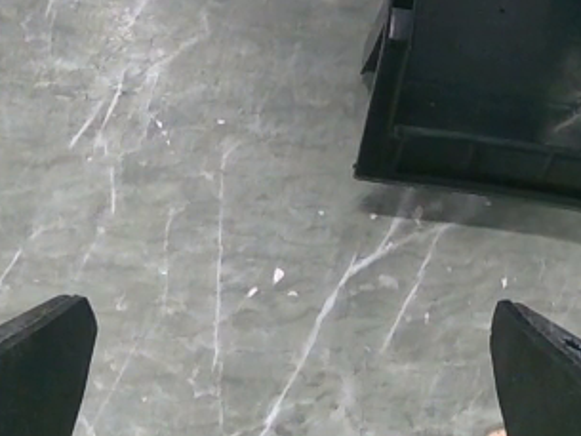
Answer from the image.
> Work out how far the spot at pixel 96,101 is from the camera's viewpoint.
33.0cm
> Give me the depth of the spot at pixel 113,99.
33.0cm
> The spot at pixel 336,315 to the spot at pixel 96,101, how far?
14.0cm
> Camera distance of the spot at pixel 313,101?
33.3cm
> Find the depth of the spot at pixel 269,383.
32.2cm
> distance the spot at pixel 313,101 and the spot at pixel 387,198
5.4cm
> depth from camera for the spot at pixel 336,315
32.5cm
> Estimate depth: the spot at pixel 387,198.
33.0cm
